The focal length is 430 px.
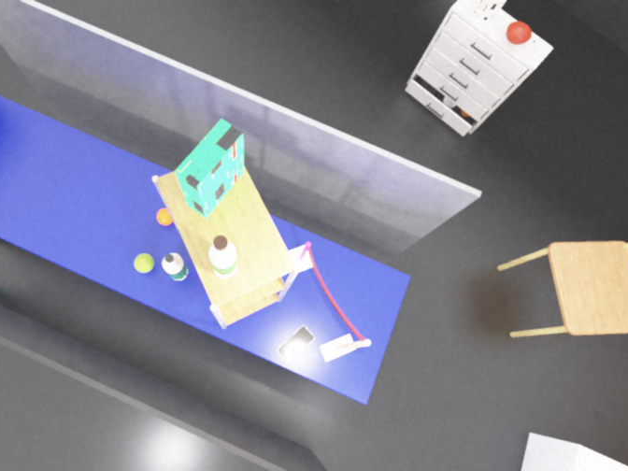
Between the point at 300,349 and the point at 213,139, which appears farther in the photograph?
the point at 300,349

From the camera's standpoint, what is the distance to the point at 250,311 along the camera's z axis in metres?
1.607

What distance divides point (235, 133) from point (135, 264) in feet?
2.757

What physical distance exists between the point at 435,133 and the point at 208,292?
2.191 meters

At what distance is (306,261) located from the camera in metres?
1.695

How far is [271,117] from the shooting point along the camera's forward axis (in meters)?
1.468

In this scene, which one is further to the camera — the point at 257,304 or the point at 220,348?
the point at 220,348

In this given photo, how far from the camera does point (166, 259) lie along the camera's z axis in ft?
4.608

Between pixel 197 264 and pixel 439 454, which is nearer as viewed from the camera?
pixel 197 264

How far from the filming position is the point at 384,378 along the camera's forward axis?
90.99 inches

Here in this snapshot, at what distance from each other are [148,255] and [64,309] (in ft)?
3.116

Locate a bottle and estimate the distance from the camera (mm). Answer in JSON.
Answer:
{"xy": [222, 257], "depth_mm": 906}

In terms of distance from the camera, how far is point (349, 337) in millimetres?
1635

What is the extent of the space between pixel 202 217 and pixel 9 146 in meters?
1.143

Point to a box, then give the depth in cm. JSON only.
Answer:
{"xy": [212, 168], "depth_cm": 91.7}

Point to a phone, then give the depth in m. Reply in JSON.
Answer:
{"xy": [295, 344], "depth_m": 1.602}

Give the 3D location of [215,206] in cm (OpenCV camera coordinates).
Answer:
(-26.1, -7.8, 110.7)

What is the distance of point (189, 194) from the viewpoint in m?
0.997

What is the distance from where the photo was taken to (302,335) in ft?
5.299

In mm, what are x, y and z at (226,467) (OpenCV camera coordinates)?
(-431, 1138, 2063)
